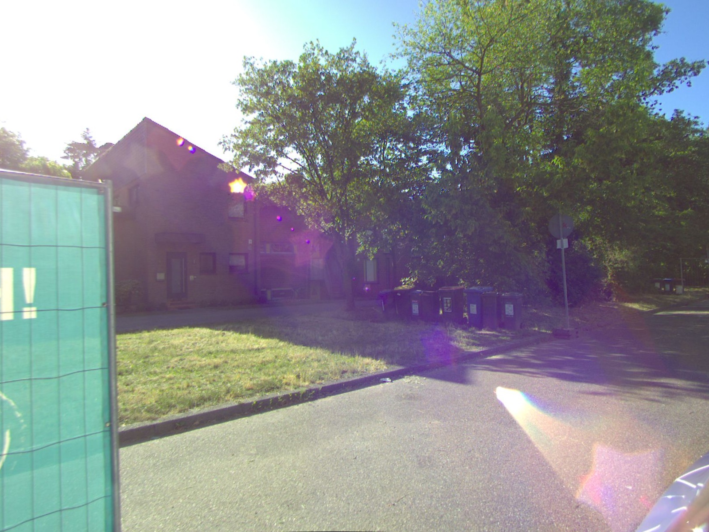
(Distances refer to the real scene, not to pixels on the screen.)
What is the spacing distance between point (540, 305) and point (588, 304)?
2.60 meters

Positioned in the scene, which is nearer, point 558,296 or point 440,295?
point 440,295

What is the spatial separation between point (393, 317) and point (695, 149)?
22475 mm

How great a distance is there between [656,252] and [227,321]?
2160 centimetres

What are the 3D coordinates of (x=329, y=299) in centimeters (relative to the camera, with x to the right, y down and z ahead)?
(-145, 181, 2477)

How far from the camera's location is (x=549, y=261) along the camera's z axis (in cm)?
1388

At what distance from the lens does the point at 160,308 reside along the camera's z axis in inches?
778

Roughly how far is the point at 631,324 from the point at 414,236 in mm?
6390

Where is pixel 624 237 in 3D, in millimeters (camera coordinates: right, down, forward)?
(9744, -987, 16315)

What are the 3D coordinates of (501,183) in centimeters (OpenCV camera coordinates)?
(384, -209, 1168)

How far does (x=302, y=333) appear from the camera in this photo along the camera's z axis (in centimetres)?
1058

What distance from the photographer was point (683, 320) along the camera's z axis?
13.1 m

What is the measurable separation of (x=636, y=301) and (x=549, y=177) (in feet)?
31.5

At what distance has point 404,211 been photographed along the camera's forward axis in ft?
40.6

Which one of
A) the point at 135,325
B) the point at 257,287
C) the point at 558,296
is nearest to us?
the point at 135,325

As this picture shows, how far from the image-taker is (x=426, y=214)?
32.9 feet

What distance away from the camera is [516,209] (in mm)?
11306

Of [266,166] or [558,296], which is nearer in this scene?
[266,166]

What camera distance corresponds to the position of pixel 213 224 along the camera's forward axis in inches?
875

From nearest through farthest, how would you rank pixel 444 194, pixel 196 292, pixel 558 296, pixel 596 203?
pixel 444 194
pixel 596 203
pixel 558 296
pixel 196 292

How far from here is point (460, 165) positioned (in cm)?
965

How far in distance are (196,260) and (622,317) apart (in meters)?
17.9
